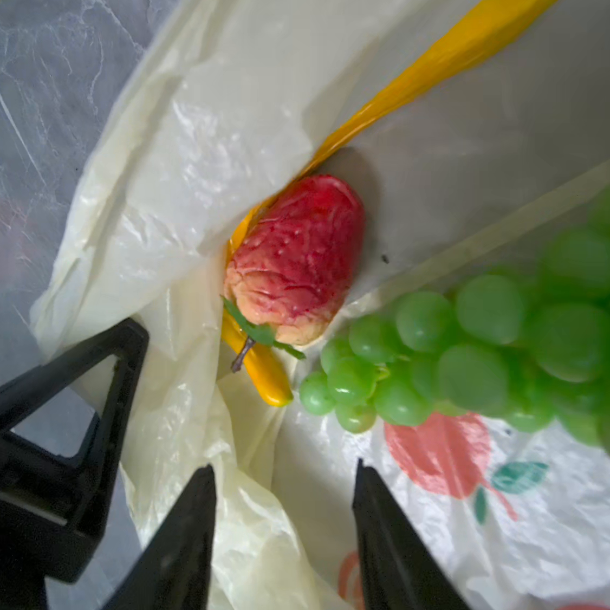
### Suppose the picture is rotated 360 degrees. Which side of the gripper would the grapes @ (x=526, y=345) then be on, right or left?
right

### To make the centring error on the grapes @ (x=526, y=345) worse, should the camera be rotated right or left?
left

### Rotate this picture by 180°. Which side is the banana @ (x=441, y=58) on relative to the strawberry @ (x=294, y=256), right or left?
left

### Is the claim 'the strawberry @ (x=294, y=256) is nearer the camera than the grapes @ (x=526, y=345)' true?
no

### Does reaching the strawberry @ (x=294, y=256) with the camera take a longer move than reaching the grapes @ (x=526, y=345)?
yes

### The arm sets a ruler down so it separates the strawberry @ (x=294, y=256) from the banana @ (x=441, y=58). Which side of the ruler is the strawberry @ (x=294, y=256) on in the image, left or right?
left

